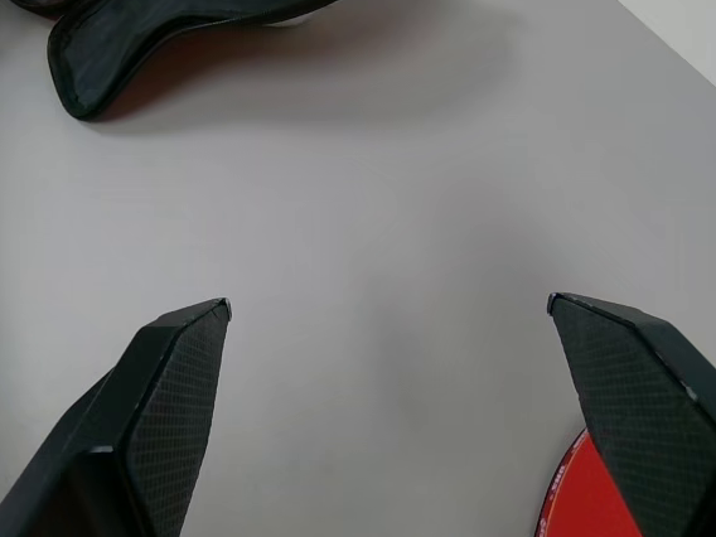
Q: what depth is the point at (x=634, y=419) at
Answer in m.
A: 0.077 m.
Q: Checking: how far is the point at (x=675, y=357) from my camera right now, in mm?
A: 71 mm.
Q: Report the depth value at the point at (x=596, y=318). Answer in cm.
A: 8.8 cm.
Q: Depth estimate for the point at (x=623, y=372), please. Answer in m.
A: 0.080 m.
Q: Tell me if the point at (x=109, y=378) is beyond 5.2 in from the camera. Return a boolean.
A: False
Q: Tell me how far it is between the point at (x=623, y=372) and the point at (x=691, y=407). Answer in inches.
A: 0.6 in.
